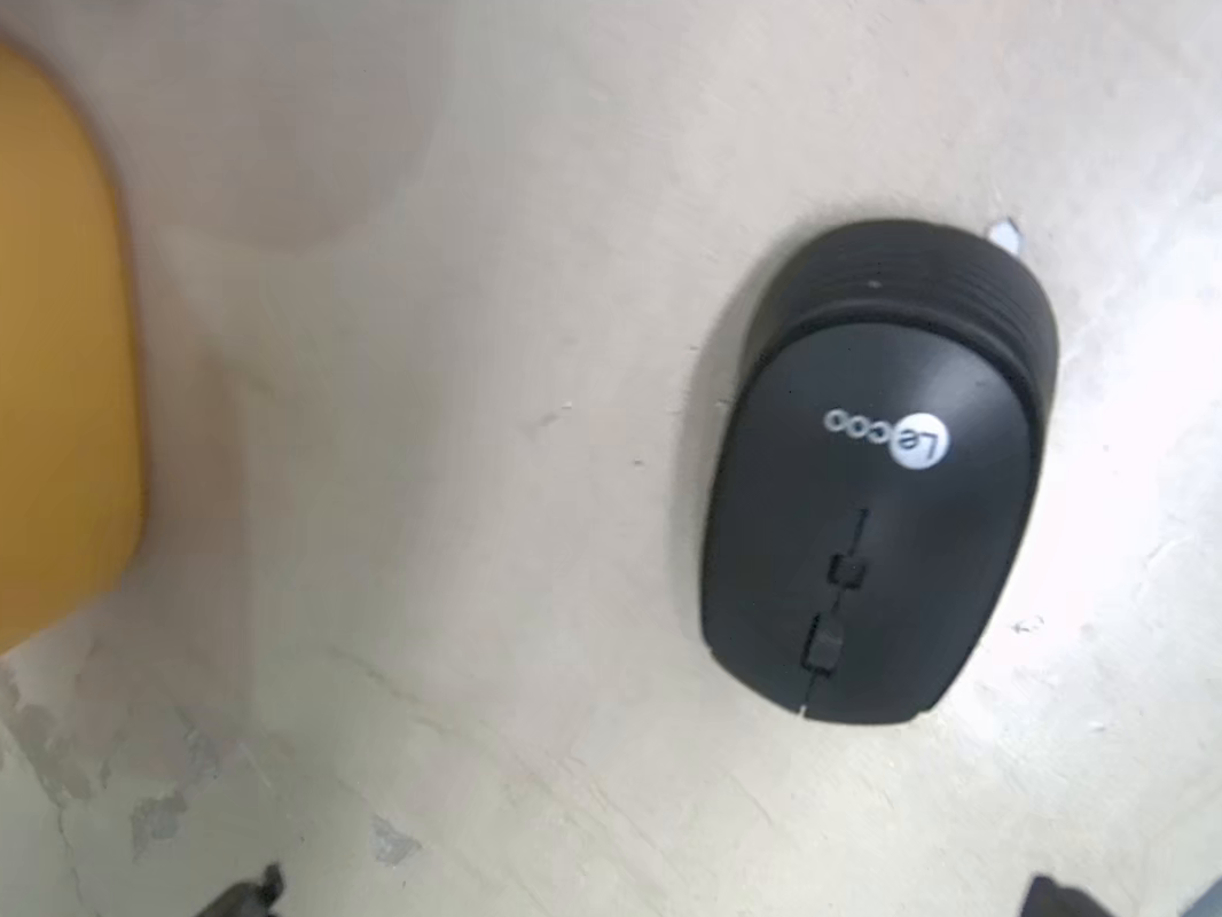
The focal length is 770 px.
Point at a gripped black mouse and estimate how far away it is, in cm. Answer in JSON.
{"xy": [901, 344], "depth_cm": 12.7}
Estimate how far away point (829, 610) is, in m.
0.15
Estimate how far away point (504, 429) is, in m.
0.18
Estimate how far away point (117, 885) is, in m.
0.27
